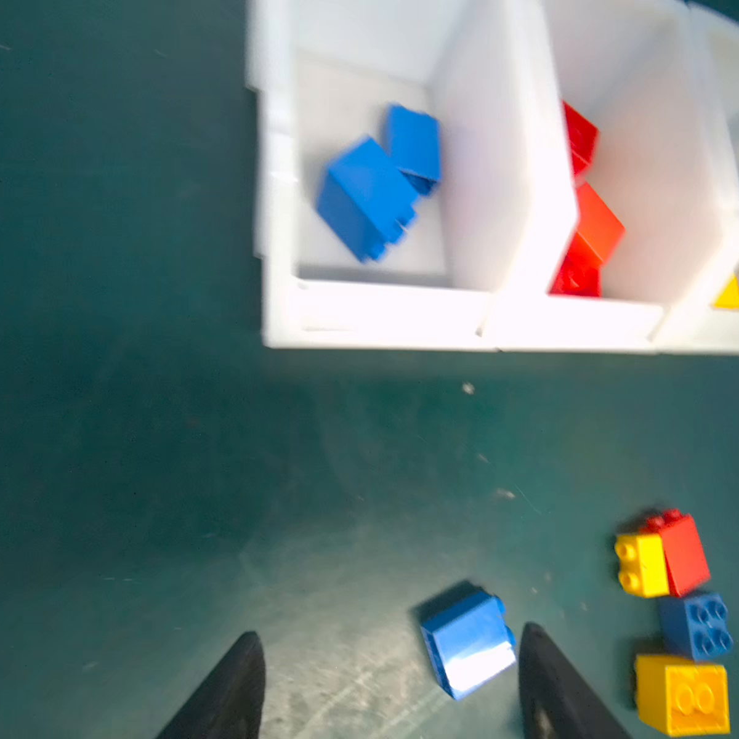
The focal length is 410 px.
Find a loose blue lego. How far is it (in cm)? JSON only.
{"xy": [470, 638], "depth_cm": 20.0}
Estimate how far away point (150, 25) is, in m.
0.210
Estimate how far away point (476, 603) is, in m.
0.209
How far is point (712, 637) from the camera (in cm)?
25.1
